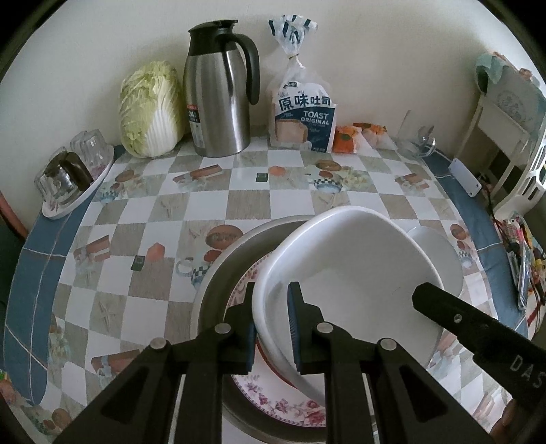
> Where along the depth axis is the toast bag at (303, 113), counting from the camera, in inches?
The toast bag at (303, 113) sits about 13.1 in away.
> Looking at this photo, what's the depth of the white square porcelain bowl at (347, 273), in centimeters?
Maybe 14.1 cm.
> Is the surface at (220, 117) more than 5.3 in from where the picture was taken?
yes
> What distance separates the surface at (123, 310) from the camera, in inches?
It's roughly 8.2 in from the lens.
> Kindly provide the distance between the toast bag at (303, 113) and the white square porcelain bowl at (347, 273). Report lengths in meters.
That's roughly 0.314 m.
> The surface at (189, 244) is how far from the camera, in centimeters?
Depth: 27.2 cm.
